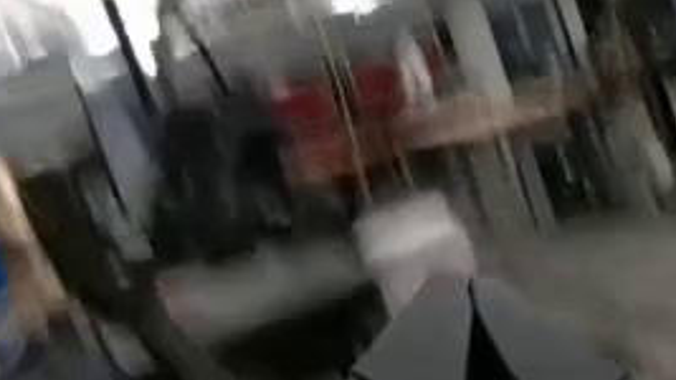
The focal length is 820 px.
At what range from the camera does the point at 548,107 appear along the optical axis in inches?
197.18

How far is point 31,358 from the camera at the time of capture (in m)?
2.016

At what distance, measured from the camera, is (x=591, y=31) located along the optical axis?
194.17 inches

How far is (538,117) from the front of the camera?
502.7 centimetres

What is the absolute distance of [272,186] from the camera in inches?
27.26

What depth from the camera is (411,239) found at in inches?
157.19

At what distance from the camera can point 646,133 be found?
4967mm

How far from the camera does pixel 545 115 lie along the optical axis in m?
5.022

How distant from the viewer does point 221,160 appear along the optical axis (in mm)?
693
